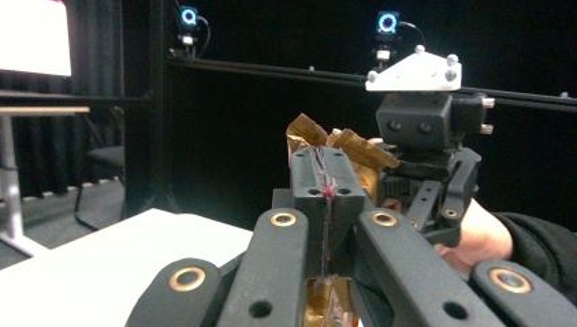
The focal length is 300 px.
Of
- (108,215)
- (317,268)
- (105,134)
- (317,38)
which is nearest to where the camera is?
(317,268)

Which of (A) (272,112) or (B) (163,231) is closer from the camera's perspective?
(B) (163,231)

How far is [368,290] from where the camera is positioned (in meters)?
0.074

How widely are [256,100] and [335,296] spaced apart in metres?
1.045

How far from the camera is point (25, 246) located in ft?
4.856

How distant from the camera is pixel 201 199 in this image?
51.58 inches

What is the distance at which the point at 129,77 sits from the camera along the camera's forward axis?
1.399 m

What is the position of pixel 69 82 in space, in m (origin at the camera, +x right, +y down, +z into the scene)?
(-1.555, -0.572, 2.085)

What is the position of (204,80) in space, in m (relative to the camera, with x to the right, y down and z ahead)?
(-0.346, -0.343, 1.219)

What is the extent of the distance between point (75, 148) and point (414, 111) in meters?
2.641

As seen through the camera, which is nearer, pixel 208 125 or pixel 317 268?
pixel 317 268

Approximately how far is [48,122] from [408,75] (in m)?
2.566

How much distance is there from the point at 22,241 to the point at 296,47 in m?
1.684

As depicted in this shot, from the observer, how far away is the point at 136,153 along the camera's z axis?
1.474 meters

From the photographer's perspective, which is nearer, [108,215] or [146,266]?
[146,266]

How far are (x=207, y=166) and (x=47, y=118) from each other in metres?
1.589

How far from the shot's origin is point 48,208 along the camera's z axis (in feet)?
6.502

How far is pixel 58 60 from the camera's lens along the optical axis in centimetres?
138.1

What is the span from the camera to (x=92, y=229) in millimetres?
1806

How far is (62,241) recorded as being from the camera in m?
1.648

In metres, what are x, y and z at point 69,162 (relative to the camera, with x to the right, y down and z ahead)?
(-1.660, -0.010, 2.227)

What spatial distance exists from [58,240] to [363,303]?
6.869 ft

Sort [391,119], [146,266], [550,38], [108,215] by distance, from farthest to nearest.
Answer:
[108,215] → [550,38] → [146,266] → [391,119]
